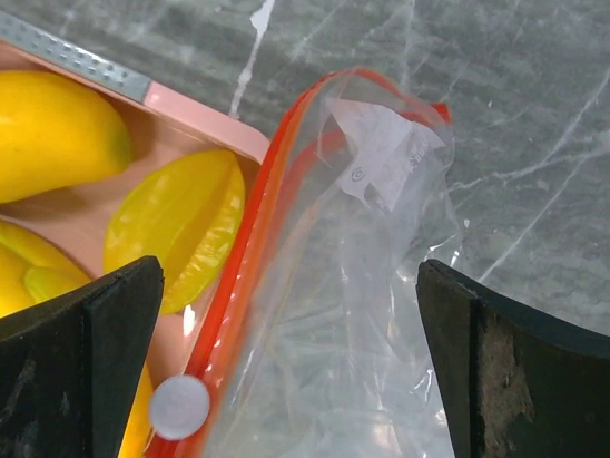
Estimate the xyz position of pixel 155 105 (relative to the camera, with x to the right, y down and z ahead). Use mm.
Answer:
(-63, -52, 180)

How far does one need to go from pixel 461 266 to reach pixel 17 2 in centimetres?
31.2

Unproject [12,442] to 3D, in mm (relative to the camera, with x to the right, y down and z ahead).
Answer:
(-48, 35, 72)

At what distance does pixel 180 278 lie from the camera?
22.8cm

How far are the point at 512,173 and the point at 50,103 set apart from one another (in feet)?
0.872

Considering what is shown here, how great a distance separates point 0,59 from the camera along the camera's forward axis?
9.92 inches

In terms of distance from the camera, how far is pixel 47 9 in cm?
24.8

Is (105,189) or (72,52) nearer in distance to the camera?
(72,52)

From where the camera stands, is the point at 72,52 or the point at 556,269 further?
the point at 556,269

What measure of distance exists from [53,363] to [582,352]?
91mm

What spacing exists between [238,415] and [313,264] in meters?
0.113

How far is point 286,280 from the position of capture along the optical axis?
0.276 metres

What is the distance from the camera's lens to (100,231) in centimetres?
26.8

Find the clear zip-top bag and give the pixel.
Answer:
(364, 328)

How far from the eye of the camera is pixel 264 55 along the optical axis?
10.13 inches

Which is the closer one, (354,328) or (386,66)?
(386,66)

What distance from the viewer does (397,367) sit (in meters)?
0.292

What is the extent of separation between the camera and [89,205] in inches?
10.43

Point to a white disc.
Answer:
(179, 407)
